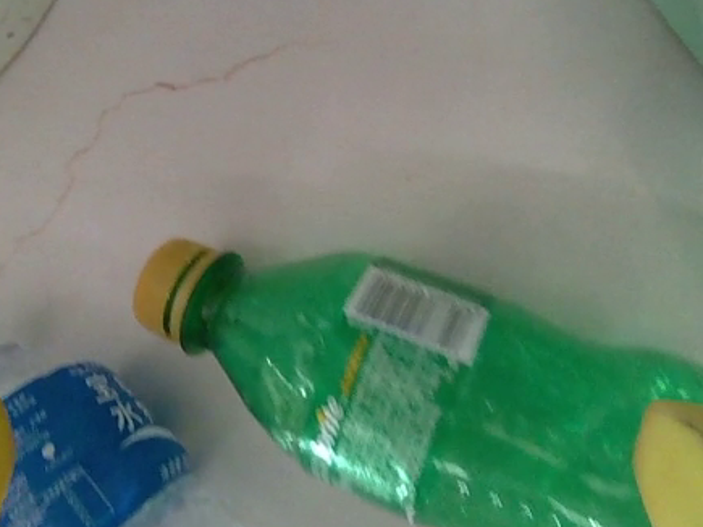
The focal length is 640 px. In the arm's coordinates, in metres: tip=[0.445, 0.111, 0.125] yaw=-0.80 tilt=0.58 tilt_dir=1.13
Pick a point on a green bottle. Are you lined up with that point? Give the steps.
Green bottle: pixel (412, 388)
Where the gripper would land: (373, 367)
Error right in the picture ≈ 0.009 m
Error up in the picture ≈ -0.004 m
Picture right, in the arm's axes = (cos(yaw), sin(yaw)) = (cos(-0.80), sin(-0.80)) = (0.697, -0.717)
Picture up, in the arm's axes = (-sin(yaw), cos(yaw)) = (0.717, 0.697)
Move = error right × picture right + error up × picture up = 0.009 × (0.697, -0.717) + (-0.004) × (0.717, 0.697) = (0.003, -0.009) m
New position = tip + move = (0.445, 0.111) + (0.003, -0.009) = (0.448, 0.102) m
Length of the move = √(0.003² + (-0.009)²) = 0.009 m
Lined up (within 0.02 m)? 0.009 < 0.02, so yes
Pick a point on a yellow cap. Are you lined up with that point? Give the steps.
Yellow cap: pixel (168, 278)
Where the gripper would land: (373, 367)
Error right in the picture ≈ -0.062 m
Error up in the picture ≈ 0.018 m
Picture right, in the arm's axes = (cos(yaw), sin(yaw)) = (cos(-0.80), sin(-0.80)) = (0.697, -0.717)
Picture up, in the arm's axes = (-sin(yaw), cos(yaw)) = (0.717, 0.697)
Move = error right × picture right + error up × picture up = -0.062 × (0.697, -0.717) + 0.018 × (0.717, 0.697) = (-0.030, 0.057) m
New position = tip + move = (0.445, 0.111) + (-0.030, 0.057) = (0.415, 0.168) m
Length of the move = √((-0.030)² + 0.057²) = 0.064 m
Lined up (within 0.02 m)? 0.064 ≥ 0.02, so no
